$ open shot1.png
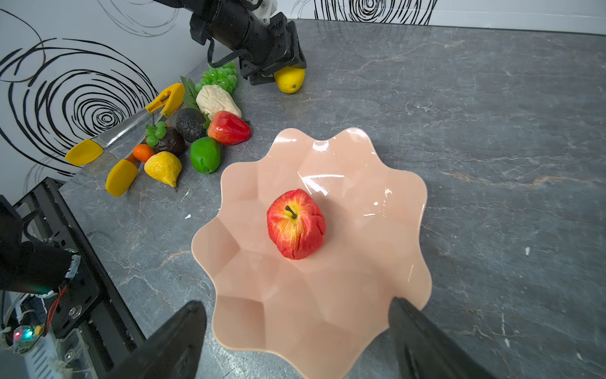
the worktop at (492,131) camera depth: 0.294 m.
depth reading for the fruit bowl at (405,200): 0.221 m.
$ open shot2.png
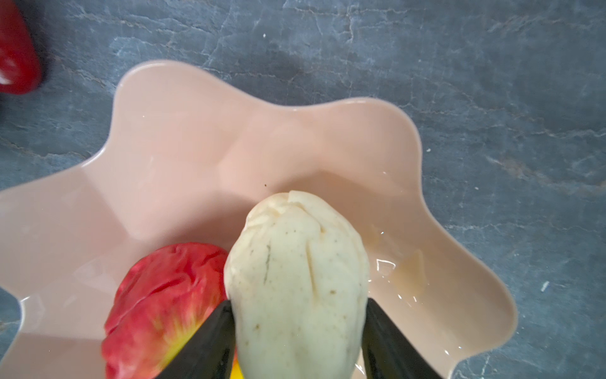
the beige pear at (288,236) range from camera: 0.080 m.
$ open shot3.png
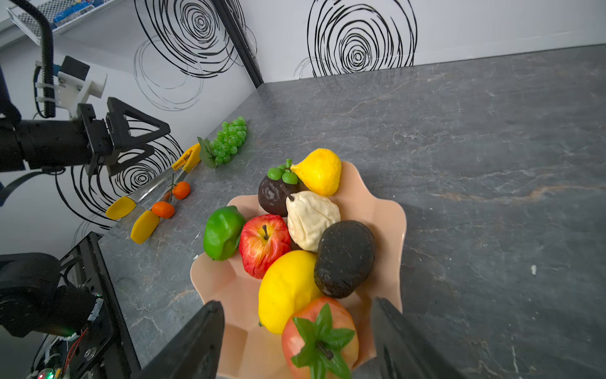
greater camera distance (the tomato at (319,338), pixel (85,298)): Pixel (85,298).
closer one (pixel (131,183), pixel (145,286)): Pixel (145,286).
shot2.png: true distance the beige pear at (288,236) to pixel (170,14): 0.160 m.
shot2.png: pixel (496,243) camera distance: 0.165 m.
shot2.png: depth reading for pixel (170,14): 0.140 m.
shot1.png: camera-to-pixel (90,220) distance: 0.404 m.
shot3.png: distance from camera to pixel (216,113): 0.788 m.
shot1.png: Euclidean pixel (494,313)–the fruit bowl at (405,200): 0.127 m.
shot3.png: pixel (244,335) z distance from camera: 0.228 m.
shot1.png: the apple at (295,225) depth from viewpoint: 0.217 m.
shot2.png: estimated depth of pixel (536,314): 0.173 m.
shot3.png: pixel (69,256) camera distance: 0.553 m.
